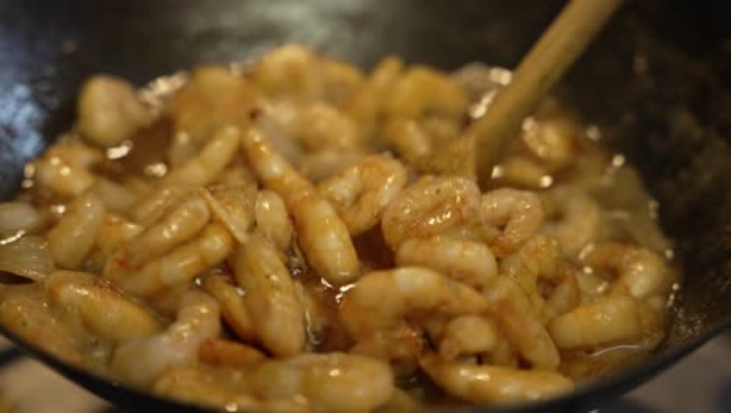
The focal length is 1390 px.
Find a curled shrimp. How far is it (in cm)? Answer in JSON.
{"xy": [305, 213], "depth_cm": 44.8}
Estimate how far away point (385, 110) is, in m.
0.559
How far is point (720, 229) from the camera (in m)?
0.490
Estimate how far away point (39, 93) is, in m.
0.548
